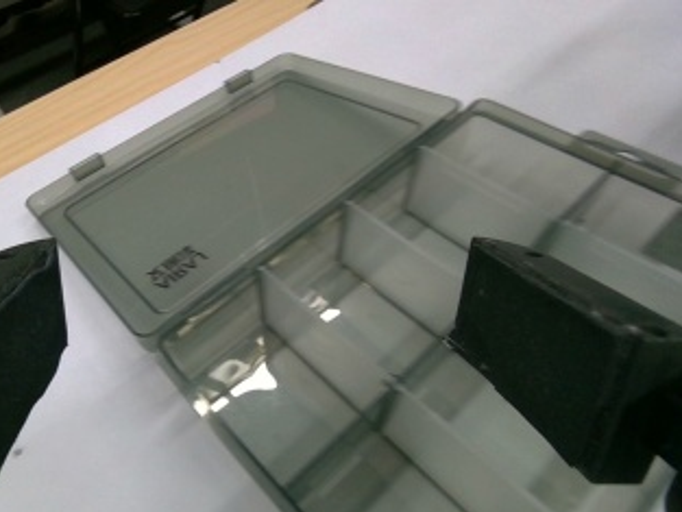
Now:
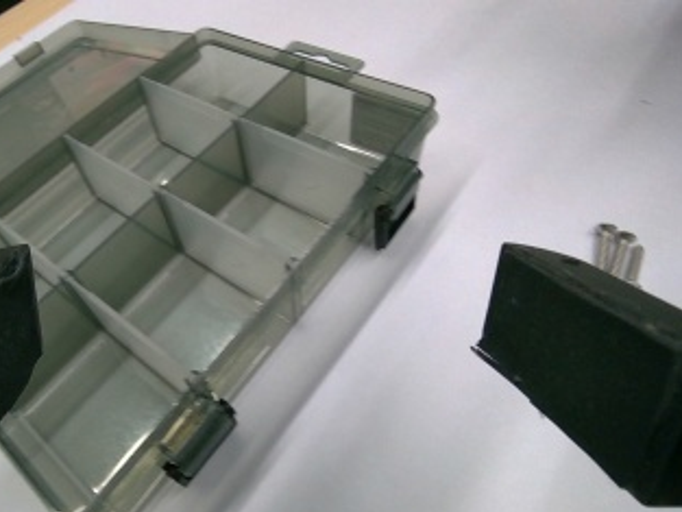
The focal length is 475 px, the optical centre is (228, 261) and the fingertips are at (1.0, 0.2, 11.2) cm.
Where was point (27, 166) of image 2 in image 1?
[305, 229]
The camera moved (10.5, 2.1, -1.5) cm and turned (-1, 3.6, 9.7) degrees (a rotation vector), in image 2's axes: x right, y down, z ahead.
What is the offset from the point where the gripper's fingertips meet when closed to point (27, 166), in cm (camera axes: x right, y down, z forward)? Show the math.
In image 1: (305, 229)
Lens distortion: small
Without the rotation = (305, 229) rotated by (1, -3.6, -9.7) degrees = (268, 211)
Disparity in x = 268 - 27 = 241 px
Pixels from centre = 268 - 228 = 40 px
Depth = (focal length * move right - pixels from centre * move ahead) / disparity = (475 * 10.5 - 40 * (-1.5)) / 241 = (4987.5 - (-60)) / 241 = 5047.5 / 241 = 20.9 cm
Right of the camera = (x - centre x) * depth / focal length = (27 - 228) * 20.9 / 475 = -8.8 cm
Down from the camera = (y - centre y) * depth / focal length = (166 - 261) * 20.9 / 475 = -4.2 cm
Offset = (right, down, depth) - fingertips = (-8.8, -4.2, 20.9) - (1.0, 0.2, 11.2) = (-9.8, -4.4, 9.7) cm
If I closed now, would that point be between the fingertips? no
